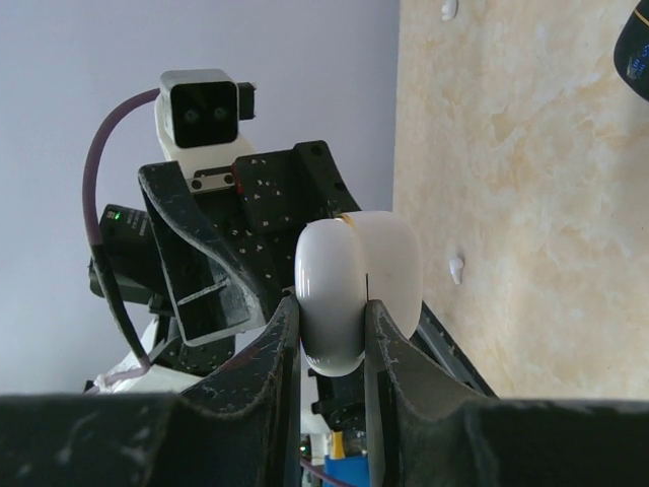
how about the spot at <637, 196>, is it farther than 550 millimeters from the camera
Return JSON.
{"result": false}

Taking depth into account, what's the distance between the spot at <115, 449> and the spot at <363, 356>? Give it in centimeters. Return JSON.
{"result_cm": 11.4}

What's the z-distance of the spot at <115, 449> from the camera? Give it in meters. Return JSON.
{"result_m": 0.034}

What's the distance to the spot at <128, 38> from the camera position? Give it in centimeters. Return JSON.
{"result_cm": 66.5}

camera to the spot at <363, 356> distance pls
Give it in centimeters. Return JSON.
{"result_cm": 14.2}

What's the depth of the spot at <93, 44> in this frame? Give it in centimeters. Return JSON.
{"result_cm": 66.3}

